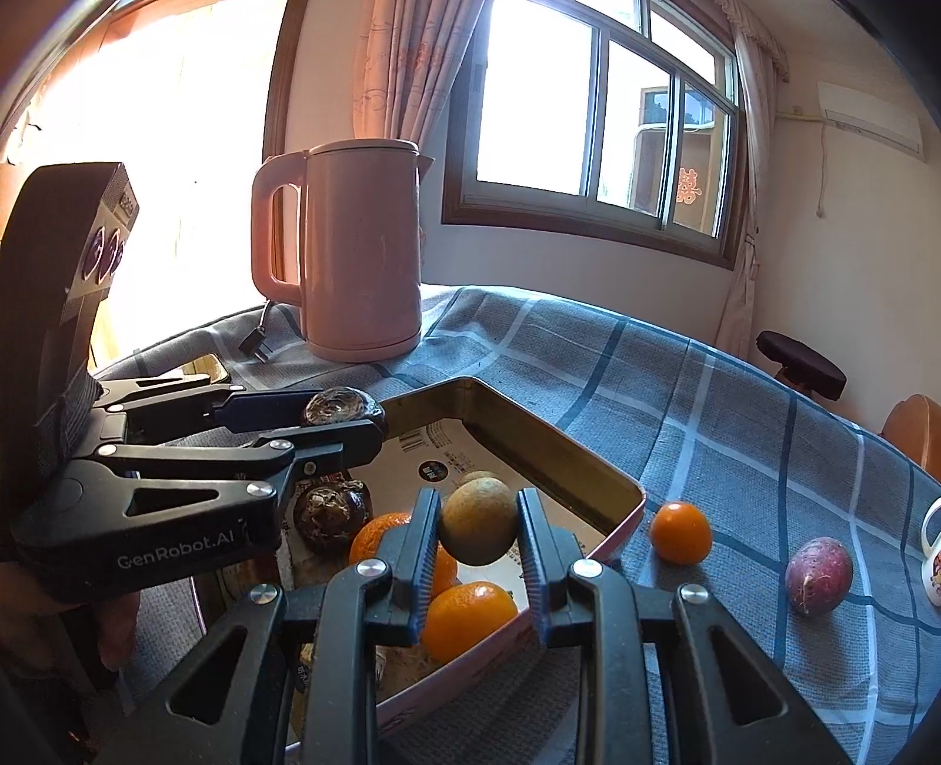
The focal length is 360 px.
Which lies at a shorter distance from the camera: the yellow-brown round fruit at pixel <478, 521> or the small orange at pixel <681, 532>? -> the yellow-brown round fruit
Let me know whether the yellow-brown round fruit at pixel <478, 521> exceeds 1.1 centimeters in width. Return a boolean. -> true
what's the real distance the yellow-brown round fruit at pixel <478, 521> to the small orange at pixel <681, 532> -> 13.6 centimeters
